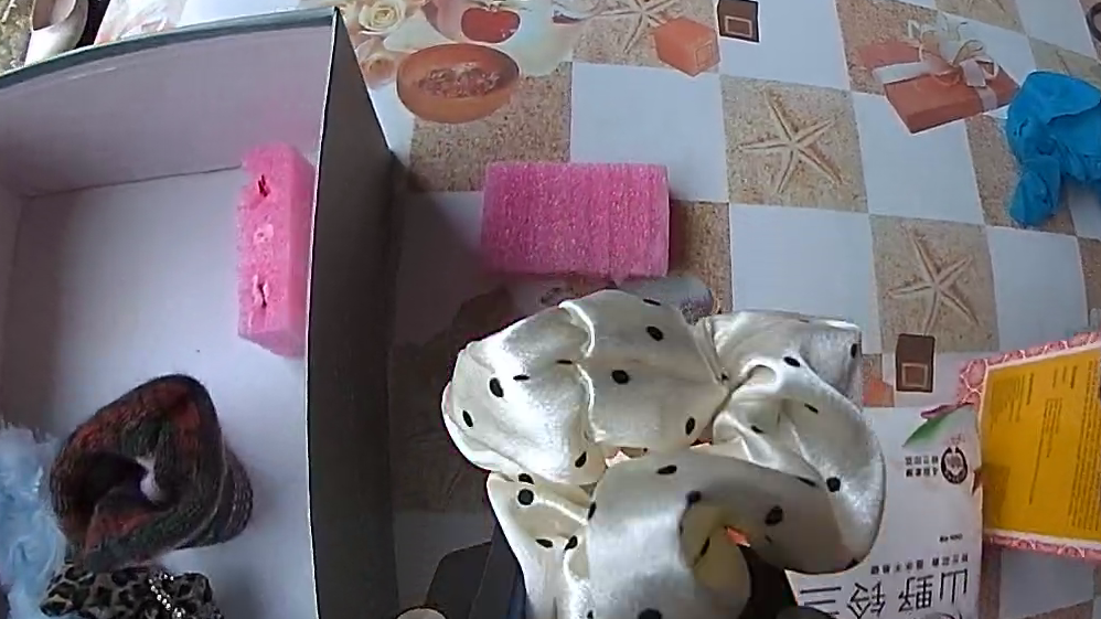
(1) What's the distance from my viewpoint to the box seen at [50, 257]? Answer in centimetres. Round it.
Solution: 23 cm.
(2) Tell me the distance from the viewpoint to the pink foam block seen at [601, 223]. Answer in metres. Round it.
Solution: 0.25 m.
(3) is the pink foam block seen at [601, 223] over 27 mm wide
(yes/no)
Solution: Yes.
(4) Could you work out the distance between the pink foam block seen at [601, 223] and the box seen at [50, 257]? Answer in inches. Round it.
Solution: 10 in.
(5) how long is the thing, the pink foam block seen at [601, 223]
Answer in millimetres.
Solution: 68 mm.
